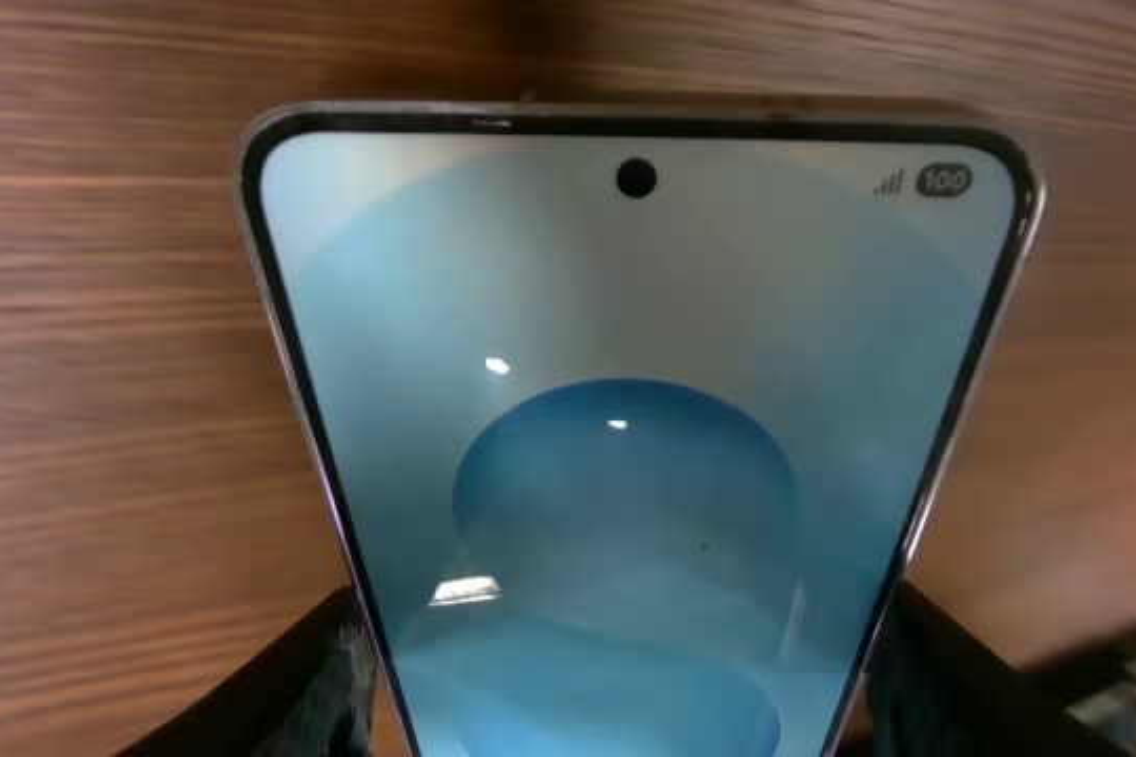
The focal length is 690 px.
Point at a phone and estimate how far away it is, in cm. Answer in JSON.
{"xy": [636, 316], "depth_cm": 6.6}
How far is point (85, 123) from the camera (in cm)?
6.5
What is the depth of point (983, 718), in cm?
6.1
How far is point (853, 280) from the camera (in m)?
0.064
